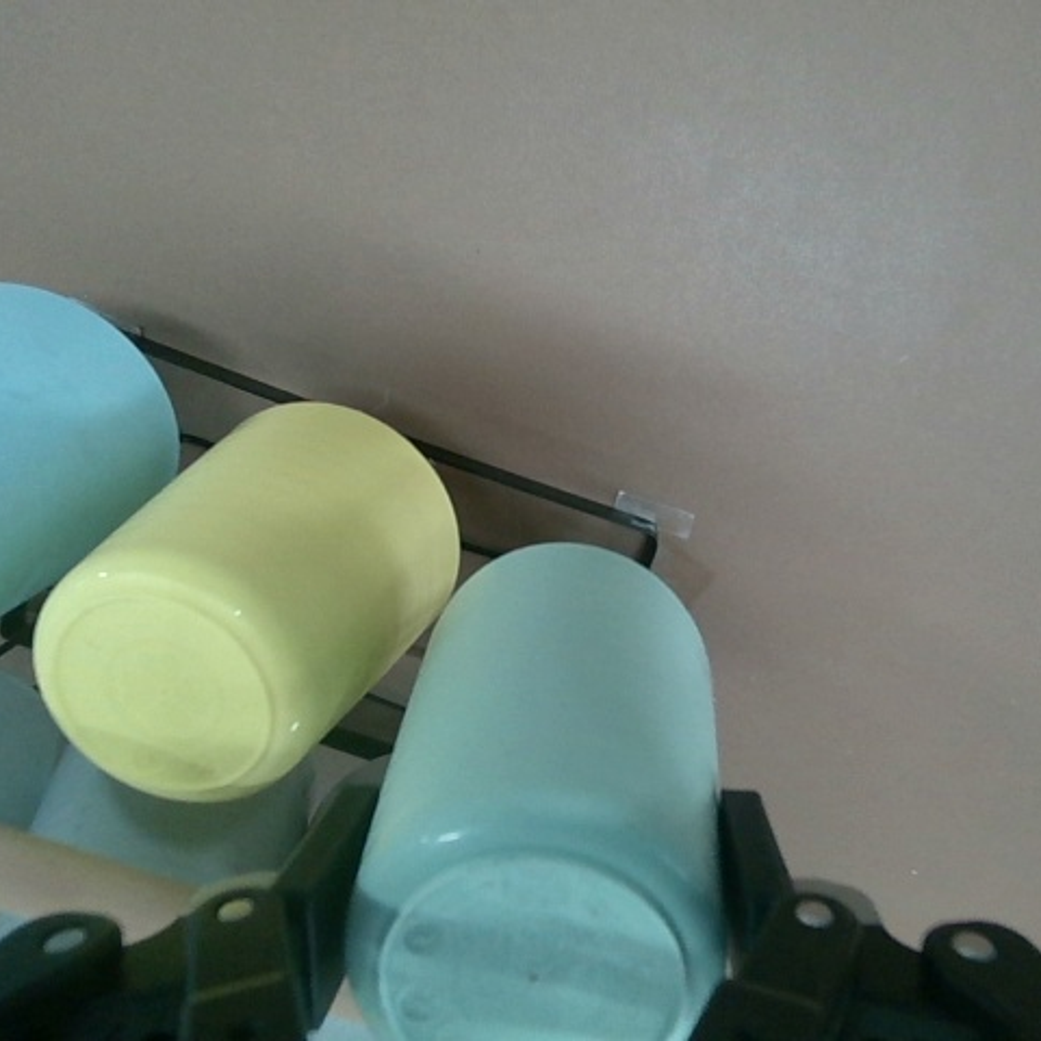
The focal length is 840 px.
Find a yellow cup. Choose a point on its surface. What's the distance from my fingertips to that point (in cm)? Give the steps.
Where the fingertips would meet: at (555, 829), depth ≈ 16.4 cm
Yellow cup: at (237, 617), depth ≈ 15.3 cm
Forward = object depth - fingertip depth = 15.3 - 16.4 = -1.1 cm
Right of the fingertips ≈ -5.7 cm
Down from the fingertips ≈ -4.3 cm
Distance = sqrt(forward^2 + right^2 + down^2) = sqrt((-1.1)^2 + (-5.7)^2 + (-4.3)^2) = 7.2 cm
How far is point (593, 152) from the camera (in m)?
0.281
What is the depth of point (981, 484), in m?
0.310
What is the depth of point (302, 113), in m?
0.279
